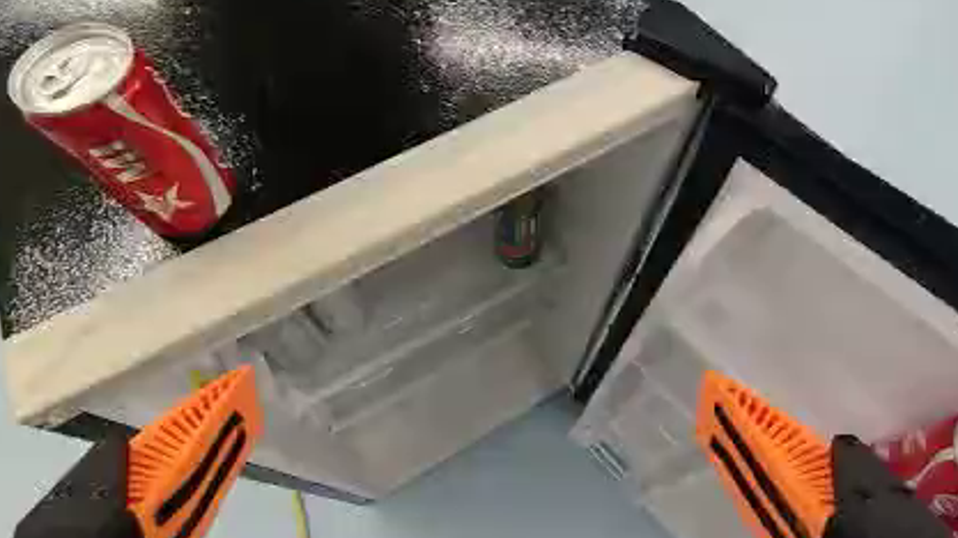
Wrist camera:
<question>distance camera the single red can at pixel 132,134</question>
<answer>270 millimeters</answer>
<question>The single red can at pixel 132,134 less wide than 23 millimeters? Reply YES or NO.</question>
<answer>NO</answer>
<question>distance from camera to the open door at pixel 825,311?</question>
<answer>383 millimeters</answer>
